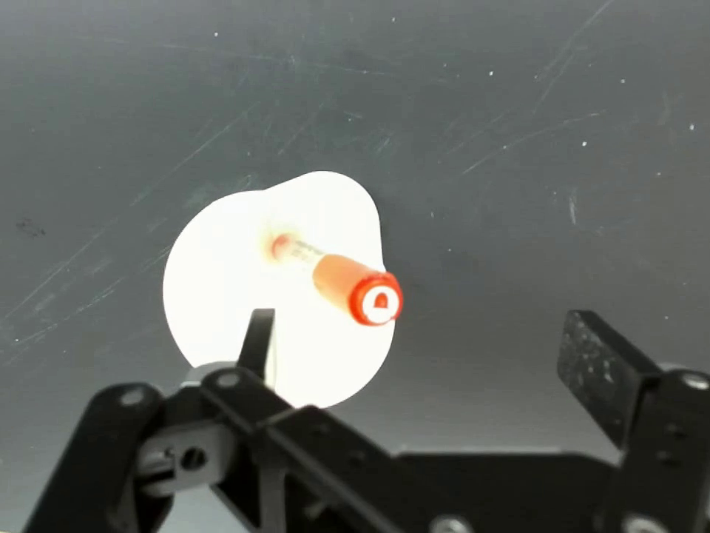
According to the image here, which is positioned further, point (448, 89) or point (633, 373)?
point (448, 89)

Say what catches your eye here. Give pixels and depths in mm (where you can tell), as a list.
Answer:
- marker (348, 286): 171 mm
- cup (229, 295)

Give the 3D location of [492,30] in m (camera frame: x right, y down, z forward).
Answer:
(0.063, -0.108, 0.254)

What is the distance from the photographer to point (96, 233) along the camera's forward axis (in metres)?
0.321

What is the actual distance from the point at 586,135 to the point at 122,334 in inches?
11.59

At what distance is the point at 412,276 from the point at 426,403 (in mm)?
85

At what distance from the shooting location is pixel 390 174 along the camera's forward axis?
11.23 inches

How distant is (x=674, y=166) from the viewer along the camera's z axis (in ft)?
0.875

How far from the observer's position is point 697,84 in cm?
25.3

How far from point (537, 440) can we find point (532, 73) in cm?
21.1

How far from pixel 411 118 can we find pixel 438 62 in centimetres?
2.8

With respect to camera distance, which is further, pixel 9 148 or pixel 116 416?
pixel 9 148

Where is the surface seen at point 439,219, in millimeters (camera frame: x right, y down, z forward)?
(44, -25, 291)

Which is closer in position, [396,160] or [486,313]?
[396,160]

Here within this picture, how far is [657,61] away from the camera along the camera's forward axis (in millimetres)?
251

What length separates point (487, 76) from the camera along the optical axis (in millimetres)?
262

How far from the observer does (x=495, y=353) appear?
0.316 m

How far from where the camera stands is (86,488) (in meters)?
0.082
